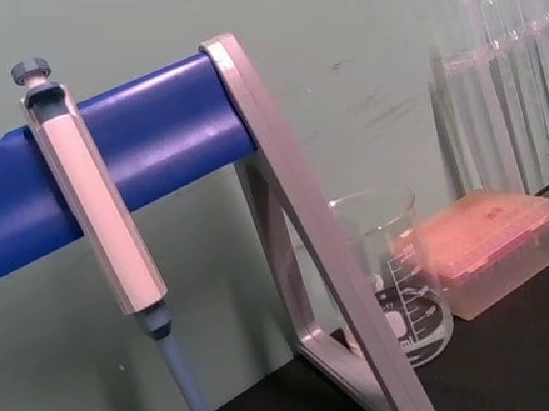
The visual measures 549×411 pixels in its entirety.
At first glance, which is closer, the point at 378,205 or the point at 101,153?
the point at 101,153

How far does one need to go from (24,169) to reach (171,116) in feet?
0.259

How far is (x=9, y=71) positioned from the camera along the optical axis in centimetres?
38.1

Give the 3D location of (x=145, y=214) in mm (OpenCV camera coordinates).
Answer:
(-113, 7, 433)

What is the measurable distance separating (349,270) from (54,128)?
19.3 cm

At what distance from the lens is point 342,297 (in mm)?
318

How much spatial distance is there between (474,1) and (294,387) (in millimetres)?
455

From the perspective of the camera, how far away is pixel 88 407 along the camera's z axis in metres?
0.435

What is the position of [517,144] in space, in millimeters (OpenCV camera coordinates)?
(282, -72, 573)

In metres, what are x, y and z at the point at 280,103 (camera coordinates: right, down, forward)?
(0.006, -0.100, 0.474)

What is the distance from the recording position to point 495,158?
0.567 m

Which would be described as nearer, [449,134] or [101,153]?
[101,153]

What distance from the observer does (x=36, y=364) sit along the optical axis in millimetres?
412

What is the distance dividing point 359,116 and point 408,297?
194 mm

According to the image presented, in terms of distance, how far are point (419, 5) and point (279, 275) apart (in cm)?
32.8

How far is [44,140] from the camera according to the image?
0.227 meters

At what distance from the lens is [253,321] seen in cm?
48.8

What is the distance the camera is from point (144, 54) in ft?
1.376

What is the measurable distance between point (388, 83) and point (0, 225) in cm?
40.5

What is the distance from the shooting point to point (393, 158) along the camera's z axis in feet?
1.749

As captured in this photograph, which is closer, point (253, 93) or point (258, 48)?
point (253, 93)
